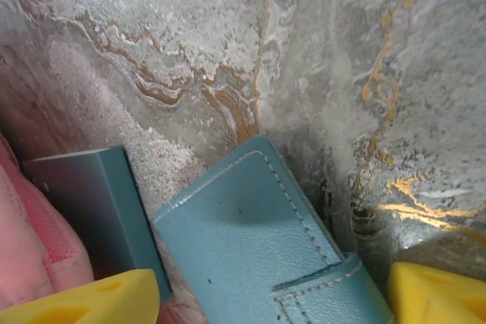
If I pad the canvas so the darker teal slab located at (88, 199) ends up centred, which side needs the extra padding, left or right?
left
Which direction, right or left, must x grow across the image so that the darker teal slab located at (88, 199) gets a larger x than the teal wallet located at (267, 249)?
left
